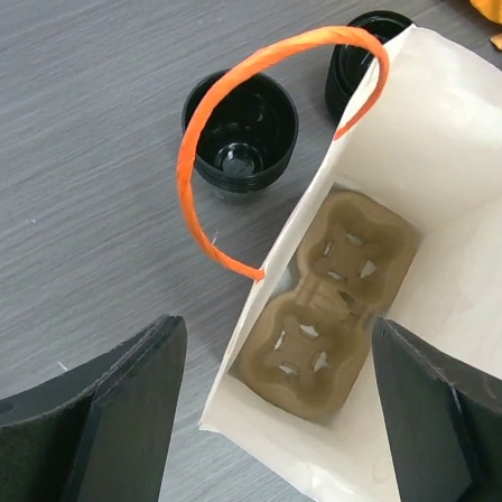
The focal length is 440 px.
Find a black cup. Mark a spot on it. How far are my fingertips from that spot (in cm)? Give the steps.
Where the fingertips would meet: at (277, 325), depth ≈ 14.9 cm
Black cup: at (248, 139), depth ≈ 41.8 cm
Forward = object depth - fingertip depth = 41.8 - 14.9 = 26.9 cm
Right of the fingertips ≈ -3.4 cm
Down from the fingertips ≈ -14.3 cm
Distance = √(forward² + right² + down²) = √(26.9² + (-3.4)² + (-14.3)²) = 30.7 cm
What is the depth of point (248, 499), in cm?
42.6
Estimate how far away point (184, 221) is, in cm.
44.9
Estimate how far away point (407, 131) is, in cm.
29.0
